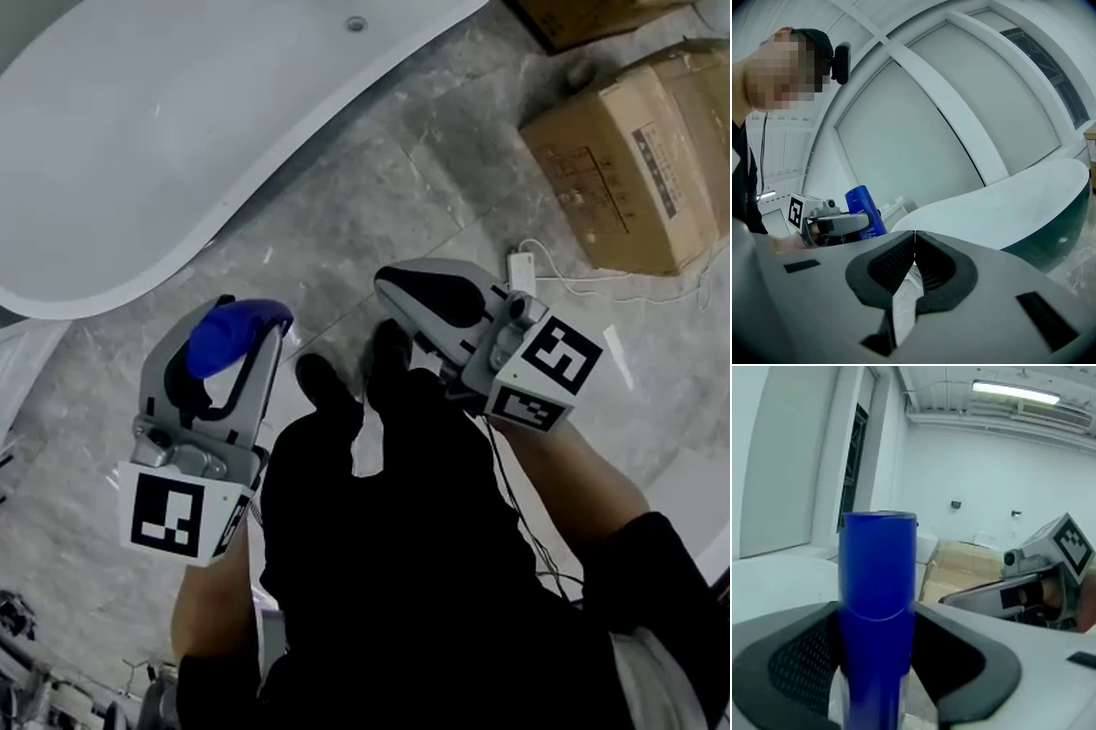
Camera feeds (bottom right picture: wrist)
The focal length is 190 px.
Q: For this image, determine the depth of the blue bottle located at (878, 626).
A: About 0.082 m from the camera.
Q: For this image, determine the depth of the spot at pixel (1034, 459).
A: About 3.105 m from the camera.
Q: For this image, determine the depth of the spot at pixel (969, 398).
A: About 2.611 m from the camera.
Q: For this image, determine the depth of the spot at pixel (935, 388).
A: About 2.426 m from the camera.
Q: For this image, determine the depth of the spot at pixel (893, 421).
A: About 2.303 m from the camera.
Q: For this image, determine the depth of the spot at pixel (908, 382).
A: About 2.077 m from the camera.
